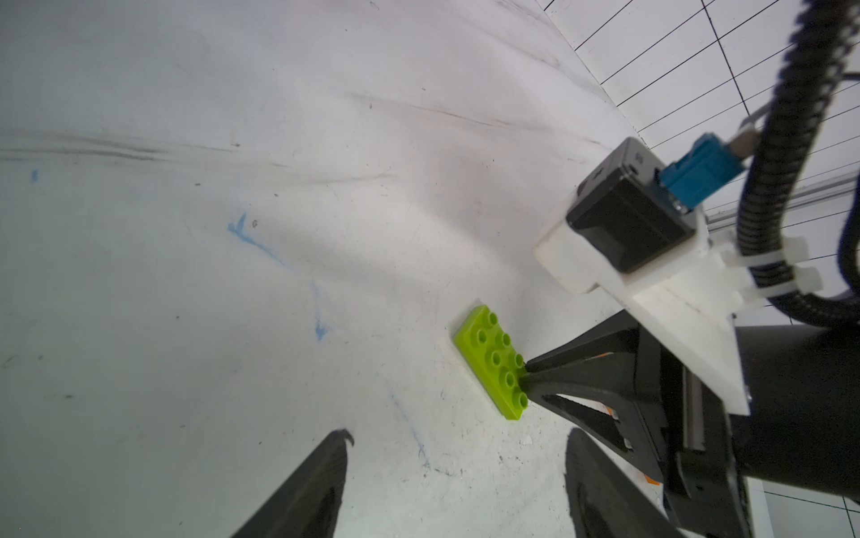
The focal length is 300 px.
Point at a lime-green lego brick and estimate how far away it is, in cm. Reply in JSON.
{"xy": [482, 340], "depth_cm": 18.6}
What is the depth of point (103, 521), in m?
0.09
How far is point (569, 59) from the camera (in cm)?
42.2
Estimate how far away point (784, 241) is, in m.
0.09
